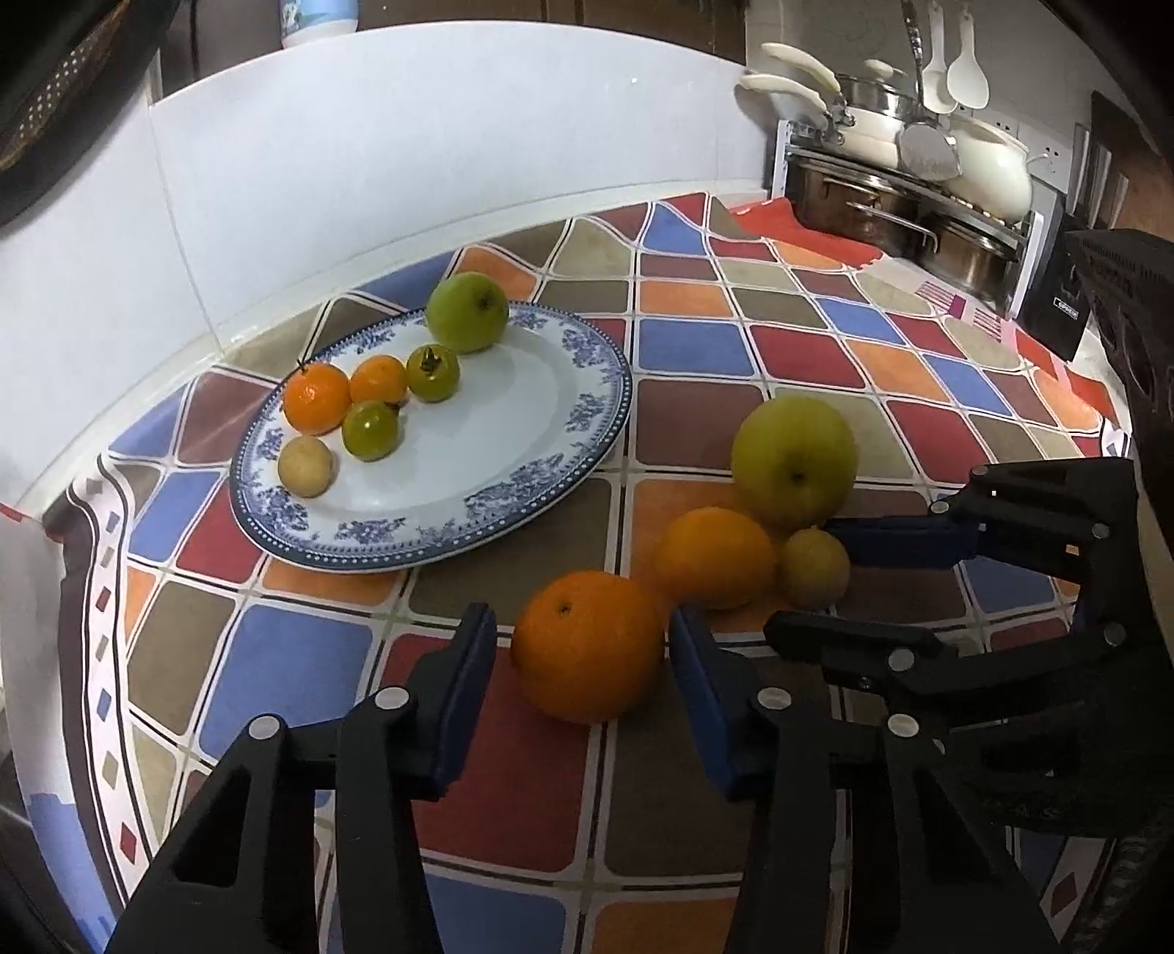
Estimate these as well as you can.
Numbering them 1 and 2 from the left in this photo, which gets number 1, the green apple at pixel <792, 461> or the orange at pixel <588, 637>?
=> the orange
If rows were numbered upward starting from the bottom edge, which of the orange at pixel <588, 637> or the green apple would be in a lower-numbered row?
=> the orange
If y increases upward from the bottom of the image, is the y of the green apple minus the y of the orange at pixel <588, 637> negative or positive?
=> positive
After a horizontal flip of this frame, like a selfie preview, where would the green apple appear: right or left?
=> left
